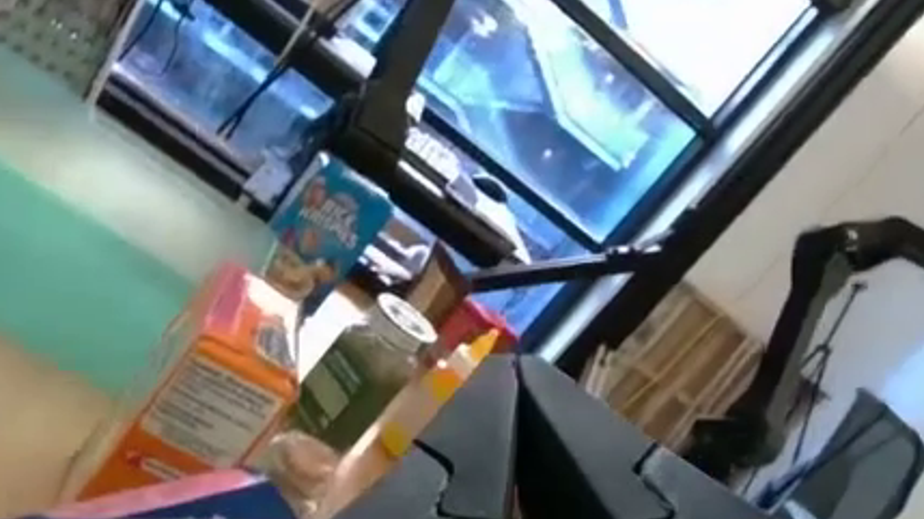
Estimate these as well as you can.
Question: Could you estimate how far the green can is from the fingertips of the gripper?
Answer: Close to 0.324 meters.

